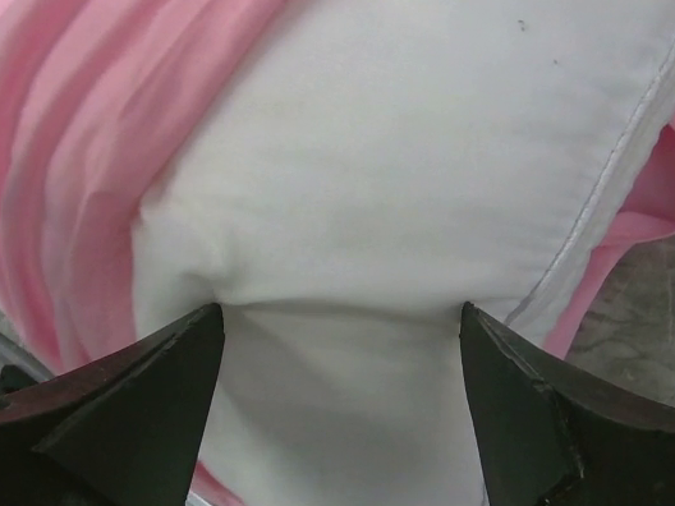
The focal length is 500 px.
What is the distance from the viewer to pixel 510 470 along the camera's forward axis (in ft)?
0.32

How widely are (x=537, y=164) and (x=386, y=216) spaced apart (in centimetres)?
4.5

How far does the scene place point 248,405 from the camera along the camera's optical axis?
6.30 inches

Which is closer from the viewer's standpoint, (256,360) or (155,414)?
(155,414)

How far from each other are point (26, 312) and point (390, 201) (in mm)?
139

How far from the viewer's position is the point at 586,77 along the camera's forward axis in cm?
13.6

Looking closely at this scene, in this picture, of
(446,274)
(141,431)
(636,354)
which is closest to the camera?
(141,431)

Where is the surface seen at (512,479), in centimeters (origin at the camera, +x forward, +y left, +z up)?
(9.6, -3.4, -4.4)

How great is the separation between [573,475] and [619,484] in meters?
0.01

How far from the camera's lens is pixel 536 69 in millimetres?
136

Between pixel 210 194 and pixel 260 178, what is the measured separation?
1.5cm

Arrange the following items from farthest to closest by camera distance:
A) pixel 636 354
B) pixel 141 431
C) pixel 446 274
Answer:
pixel 636 354, pixel 446 274, pixel 141 431

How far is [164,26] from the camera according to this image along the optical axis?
146 mm

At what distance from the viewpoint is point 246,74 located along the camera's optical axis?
0.471 ft

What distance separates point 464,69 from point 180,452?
0.399 feet

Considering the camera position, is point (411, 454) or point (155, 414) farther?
point (411, 454)

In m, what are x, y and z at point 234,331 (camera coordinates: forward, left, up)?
(0.153, 0.031, -0.024)

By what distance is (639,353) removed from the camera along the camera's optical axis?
23.9cm

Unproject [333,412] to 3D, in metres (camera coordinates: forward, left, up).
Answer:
(0.153, 0.001, -0.049)

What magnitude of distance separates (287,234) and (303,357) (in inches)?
1.48

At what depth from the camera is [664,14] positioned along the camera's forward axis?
133 millimetres

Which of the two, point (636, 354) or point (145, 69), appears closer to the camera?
point (145, 69)

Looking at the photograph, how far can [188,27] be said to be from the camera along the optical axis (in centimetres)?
14.3
